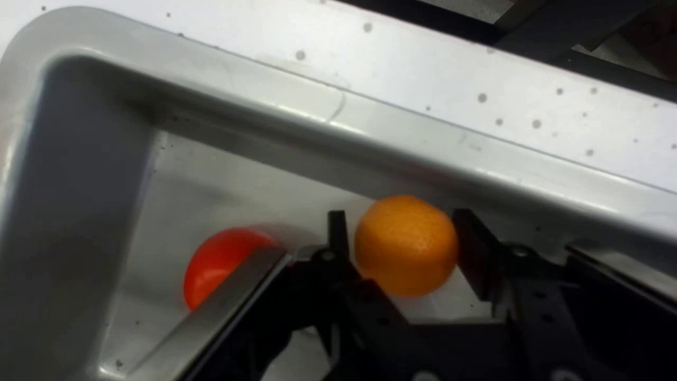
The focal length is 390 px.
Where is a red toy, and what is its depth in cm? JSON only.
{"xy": [222, 262], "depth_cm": 15.7}
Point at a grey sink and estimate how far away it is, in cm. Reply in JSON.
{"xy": [295, 108], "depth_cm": 11.9}
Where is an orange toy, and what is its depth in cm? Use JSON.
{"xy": [406, 248], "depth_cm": 14.8}
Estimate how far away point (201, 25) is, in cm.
12.2
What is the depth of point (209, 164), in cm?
18.8
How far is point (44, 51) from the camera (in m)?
0.124
